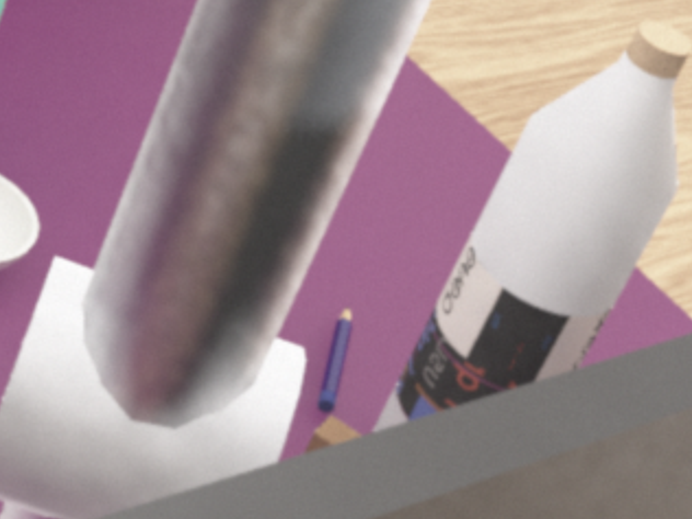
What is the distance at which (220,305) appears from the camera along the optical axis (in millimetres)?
937

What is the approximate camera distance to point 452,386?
51.80 inches

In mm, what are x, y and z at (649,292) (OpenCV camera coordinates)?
(209, 23, 1627)

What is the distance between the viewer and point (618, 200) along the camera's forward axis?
123.2 centimetres

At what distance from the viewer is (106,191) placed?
1.485 meters

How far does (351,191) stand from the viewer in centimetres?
159.0

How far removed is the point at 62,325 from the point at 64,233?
0.460 m

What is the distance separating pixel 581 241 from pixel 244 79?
0.407 m

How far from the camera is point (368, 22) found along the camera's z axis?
86.0cm

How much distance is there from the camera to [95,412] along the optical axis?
0.973m

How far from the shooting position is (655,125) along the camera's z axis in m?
1.230

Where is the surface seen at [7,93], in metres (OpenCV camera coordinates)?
(-0.225, -0.111, 1.533)

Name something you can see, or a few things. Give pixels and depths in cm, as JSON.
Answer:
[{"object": "bottle", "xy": [555, 235], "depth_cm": 124.8}, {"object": "pencil", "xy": [336, 364], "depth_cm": 141.3}]
